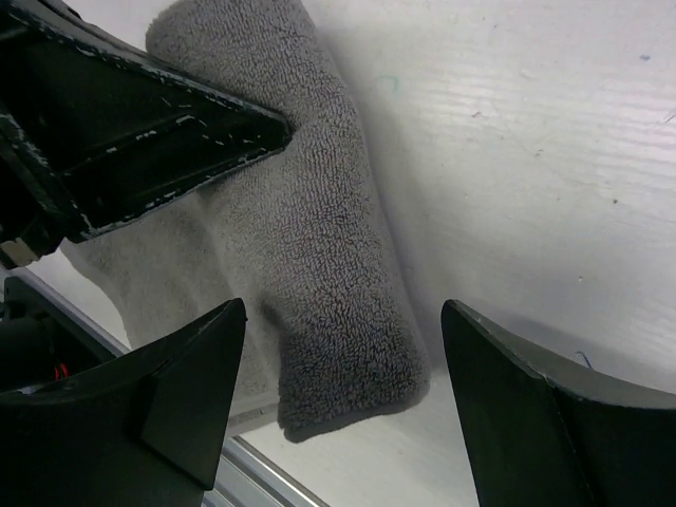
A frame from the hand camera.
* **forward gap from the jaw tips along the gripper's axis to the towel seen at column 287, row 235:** 2.6 centimeters
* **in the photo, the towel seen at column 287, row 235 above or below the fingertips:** above
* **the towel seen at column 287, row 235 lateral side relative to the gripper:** left
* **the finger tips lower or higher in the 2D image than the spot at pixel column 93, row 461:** higher
